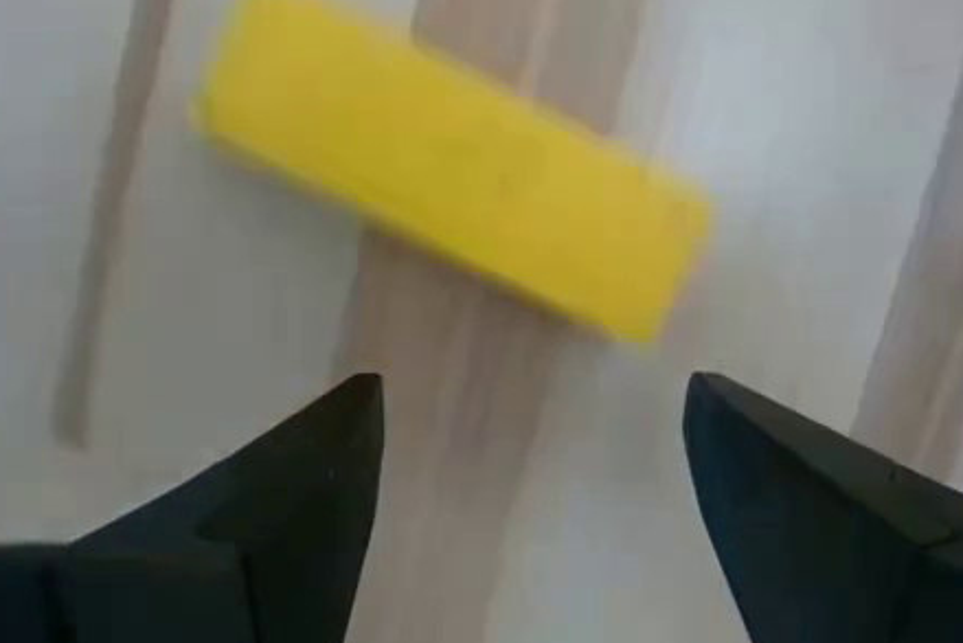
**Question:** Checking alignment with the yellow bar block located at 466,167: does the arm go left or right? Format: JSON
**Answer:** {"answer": "left"}

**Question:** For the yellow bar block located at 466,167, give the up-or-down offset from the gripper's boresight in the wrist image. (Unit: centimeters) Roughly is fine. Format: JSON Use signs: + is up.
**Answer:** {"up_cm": 4}

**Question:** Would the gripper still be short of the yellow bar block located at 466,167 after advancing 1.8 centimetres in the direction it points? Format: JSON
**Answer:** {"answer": false}

